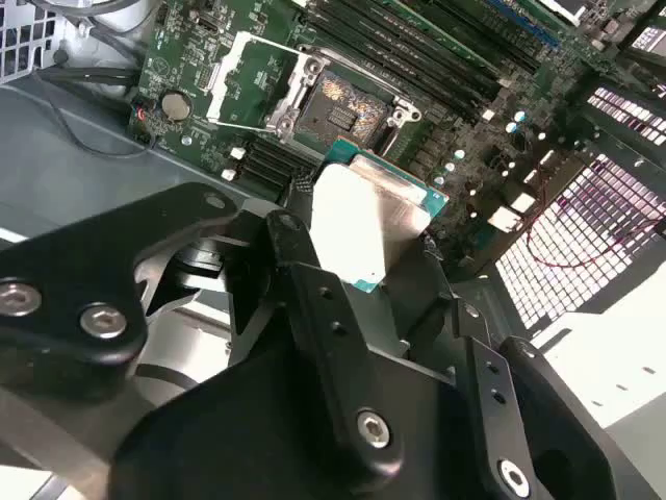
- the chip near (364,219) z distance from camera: 15 cm
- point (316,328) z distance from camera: 7 cm
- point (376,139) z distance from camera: 32 cm
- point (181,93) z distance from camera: 30 cm
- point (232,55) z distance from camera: 24 cm
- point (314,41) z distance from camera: 28 cm
